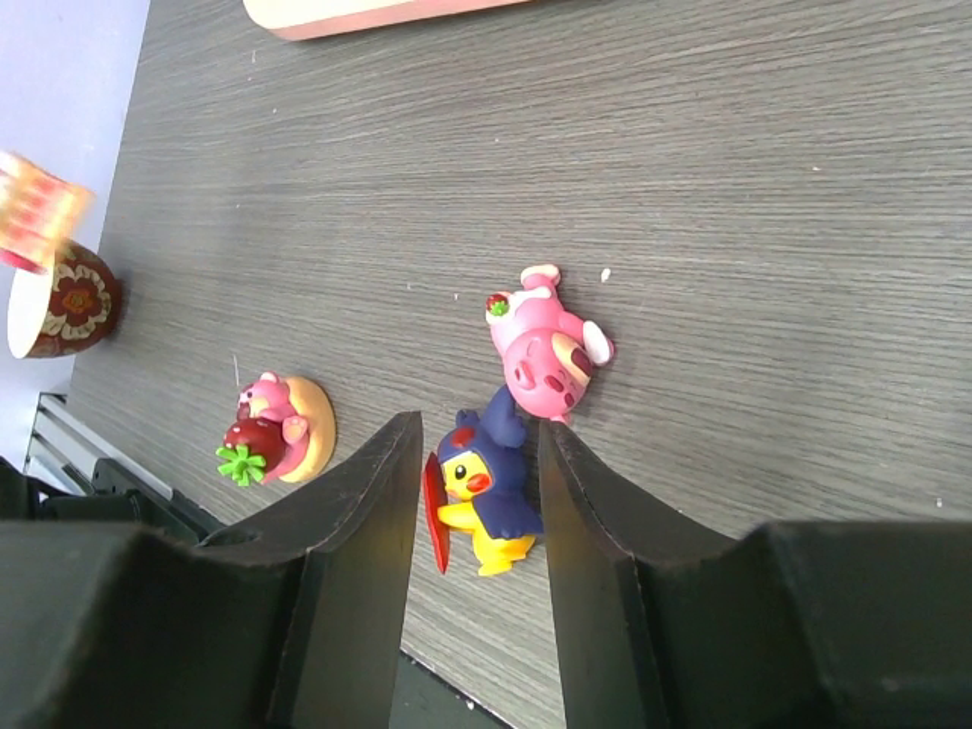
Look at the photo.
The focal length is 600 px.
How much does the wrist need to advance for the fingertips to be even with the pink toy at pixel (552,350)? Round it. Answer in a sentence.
In the pointing direction, the distance still to close between the jaws and the pink toy at pixel (552,350) is 6 cm.

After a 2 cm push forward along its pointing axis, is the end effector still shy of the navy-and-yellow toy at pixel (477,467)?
Yep.

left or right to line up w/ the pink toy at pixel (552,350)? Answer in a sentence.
To grasp the pink toy at pixel (552,350), the jaws have to slide right.

